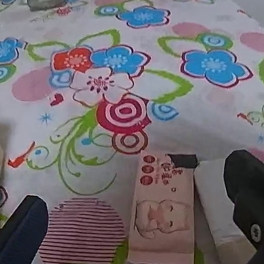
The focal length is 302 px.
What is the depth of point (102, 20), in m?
0.445
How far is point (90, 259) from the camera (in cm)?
16.9
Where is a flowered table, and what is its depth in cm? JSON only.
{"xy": [204, 88], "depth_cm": 30.5}
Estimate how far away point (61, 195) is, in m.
0.205
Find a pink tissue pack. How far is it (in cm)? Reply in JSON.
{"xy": [162, 210], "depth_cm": 18.6}
